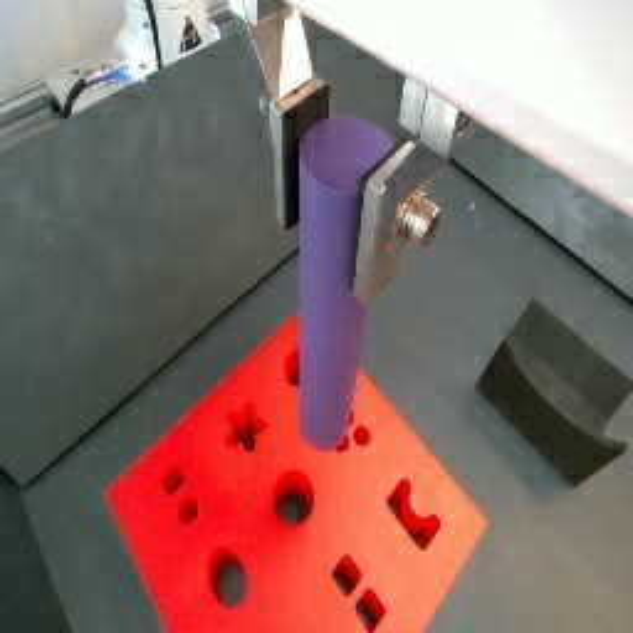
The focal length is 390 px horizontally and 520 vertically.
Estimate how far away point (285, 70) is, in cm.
13.1
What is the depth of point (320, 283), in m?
0.154
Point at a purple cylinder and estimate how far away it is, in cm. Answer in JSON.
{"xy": [335, 159], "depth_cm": 13.3}
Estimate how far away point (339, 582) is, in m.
0.330
